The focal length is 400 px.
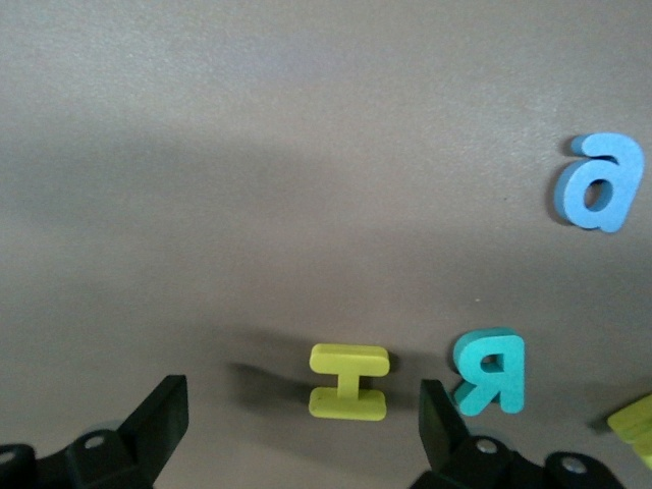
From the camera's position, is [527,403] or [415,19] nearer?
[415,19]

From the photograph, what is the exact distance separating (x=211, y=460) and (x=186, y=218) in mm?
109

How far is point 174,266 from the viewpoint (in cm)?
15.6

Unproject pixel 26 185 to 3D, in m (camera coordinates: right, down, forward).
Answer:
(-0.117, -0.024, 0.152)

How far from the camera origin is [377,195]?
5.78 inches

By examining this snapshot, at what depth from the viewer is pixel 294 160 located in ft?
0.477

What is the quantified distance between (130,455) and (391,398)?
0.099 metres

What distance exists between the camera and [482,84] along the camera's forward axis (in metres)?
0.136

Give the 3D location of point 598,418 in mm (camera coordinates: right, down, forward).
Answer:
(112, 71, 163)

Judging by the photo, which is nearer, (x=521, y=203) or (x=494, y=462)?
(x=494, y=462)

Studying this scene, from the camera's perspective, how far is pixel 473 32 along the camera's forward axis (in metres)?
0.133

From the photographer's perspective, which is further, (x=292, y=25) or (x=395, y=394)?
(x=395, y=394)

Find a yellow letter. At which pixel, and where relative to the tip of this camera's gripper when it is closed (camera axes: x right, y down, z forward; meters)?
(348,382), offset (0.018, -0.008, -0.006)

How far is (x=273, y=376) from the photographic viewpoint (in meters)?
0.165

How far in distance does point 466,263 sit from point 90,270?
0.149 metres

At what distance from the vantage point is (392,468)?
0.567 ft

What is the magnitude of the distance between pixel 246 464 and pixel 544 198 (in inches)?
6.55

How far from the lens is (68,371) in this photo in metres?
0.169
